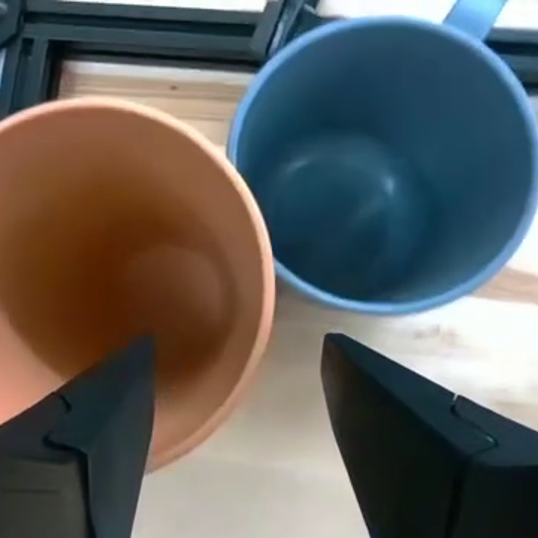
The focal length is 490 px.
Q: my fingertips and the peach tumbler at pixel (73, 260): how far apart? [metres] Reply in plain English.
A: The peach tumbler at pixel (73, 260) is located 0.091 m from the end effector's fingertips.
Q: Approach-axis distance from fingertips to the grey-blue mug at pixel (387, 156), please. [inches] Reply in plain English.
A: Counting only the direction the gripper points, the grey-blue mug at pixel (387, 156) is ahead of the jaw tips by 4.9 in.
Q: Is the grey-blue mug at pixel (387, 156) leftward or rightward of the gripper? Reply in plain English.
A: Compared with the jaws, the grey-blue mug at pixel (387, 156) is off to the right.
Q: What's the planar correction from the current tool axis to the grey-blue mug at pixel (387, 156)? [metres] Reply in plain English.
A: To center the grey-blue mug at pixel (387, 156) on the tool axis, the gripper moves 0.072 m to the right and 0.031 m up.
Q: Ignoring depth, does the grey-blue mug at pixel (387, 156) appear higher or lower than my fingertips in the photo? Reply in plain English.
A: In the photo, the grey-blue mug at pixel (387, 156) appears higher than the fingertips.
